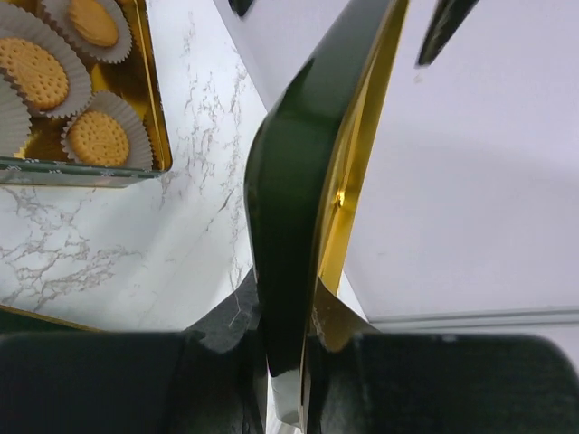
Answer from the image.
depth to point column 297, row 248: 6.9 cm
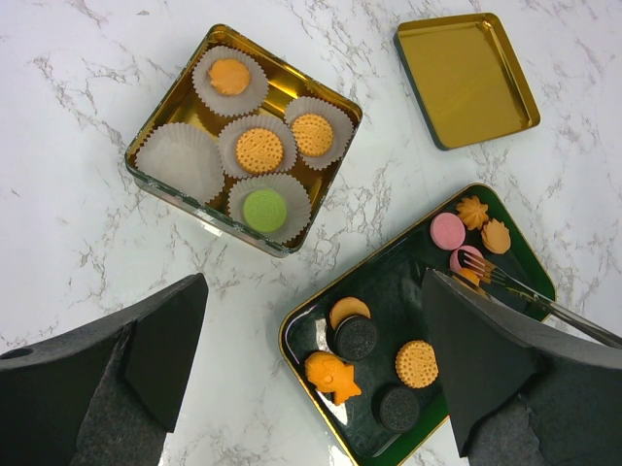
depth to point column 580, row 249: 51.1 cm
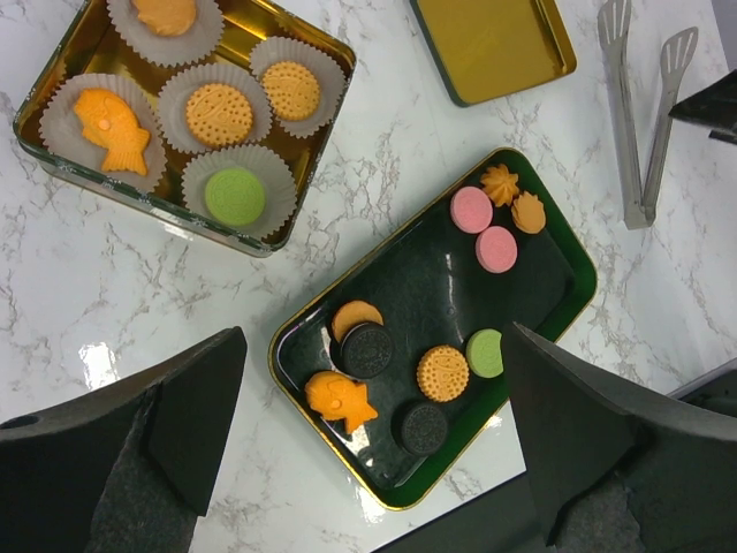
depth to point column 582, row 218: 49.4 cm
